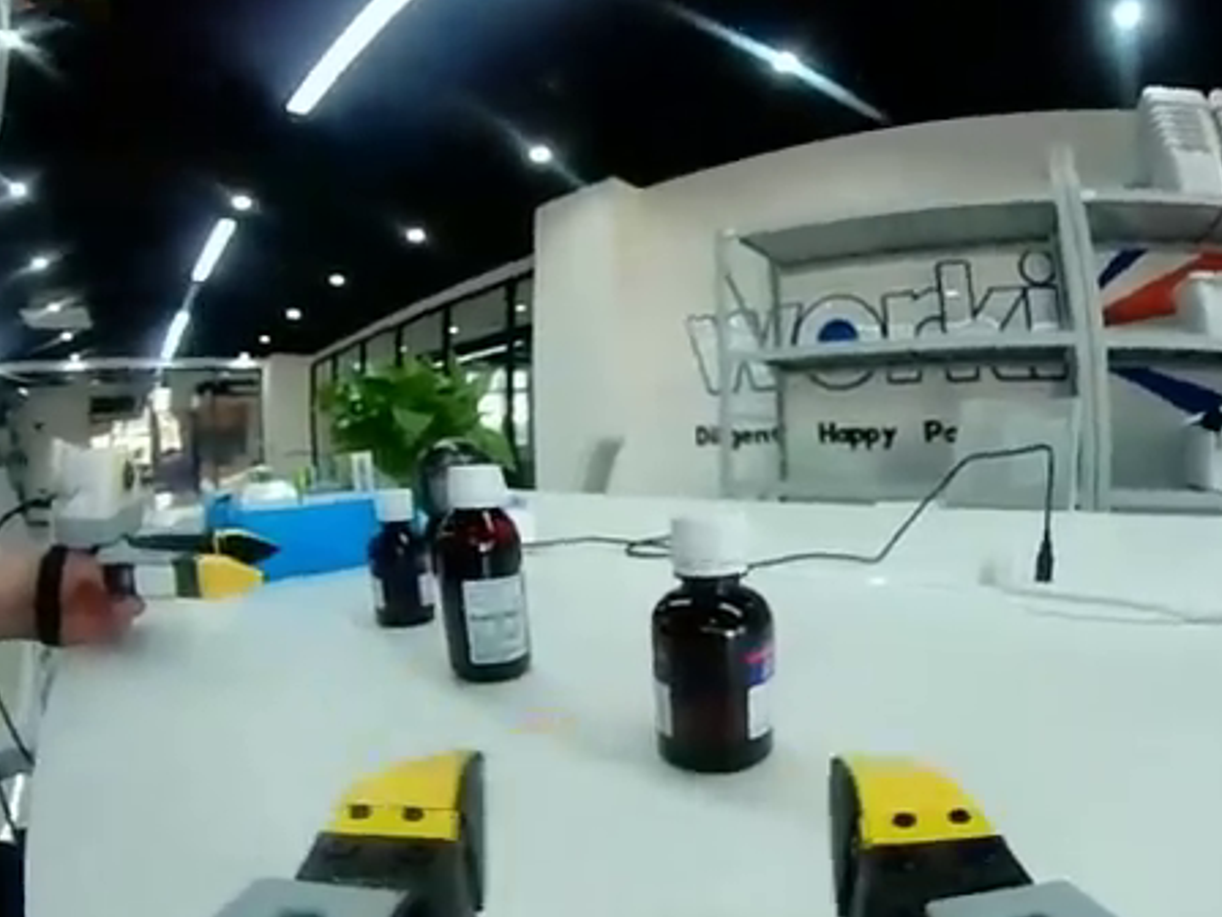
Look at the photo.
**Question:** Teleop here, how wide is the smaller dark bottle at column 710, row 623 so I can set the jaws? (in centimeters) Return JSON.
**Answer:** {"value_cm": 4.4}

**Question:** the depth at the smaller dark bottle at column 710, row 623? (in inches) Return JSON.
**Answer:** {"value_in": 7.9}

